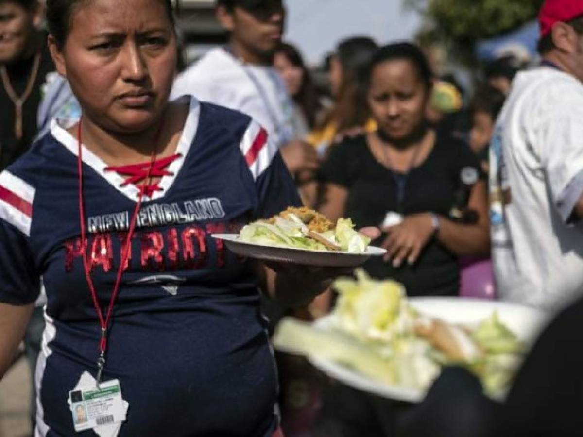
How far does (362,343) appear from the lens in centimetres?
167

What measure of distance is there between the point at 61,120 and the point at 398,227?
2.01 m

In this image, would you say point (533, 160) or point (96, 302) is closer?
point (96, 302)

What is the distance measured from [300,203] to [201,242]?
0.41 meters

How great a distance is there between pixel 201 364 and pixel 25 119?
8.47ft

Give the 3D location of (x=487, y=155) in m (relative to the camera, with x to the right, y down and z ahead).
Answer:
(1.29, -0.42, 6.66)

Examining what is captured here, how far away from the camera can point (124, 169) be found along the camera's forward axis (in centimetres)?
278

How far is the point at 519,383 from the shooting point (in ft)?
4.24

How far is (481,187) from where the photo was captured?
15.7 ft

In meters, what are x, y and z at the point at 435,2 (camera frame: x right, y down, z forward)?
(4.77, -7.18, 33.50)

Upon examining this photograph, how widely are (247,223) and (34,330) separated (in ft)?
6.72

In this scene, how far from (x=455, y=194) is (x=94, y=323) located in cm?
250

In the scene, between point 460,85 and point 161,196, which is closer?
point 161,196

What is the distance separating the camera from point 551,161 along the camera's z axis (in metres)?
3.46

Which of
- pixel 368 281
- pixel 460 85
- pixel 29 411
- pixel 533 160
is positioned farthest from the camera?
pixel 460 85

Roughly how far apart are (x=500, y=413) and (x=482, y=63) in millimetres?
22381

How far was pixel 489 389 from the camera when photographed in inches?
59.4

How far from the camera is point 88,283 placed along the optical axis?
2.66 meters

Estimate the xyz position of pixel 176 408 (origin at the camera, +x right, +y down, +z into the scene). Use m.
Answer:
(-0.30, 0.50, 2.62)

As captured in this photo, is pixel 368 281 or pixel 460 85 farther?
pixel 460 85

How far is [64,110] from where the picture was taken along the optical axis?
4.46 metres

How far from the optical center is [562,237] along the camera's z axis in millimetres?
3658

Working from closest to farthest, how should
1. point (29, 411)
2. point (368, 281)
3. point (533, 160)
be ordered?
point (368, 281) < point (533, 160) < point (29, 411)
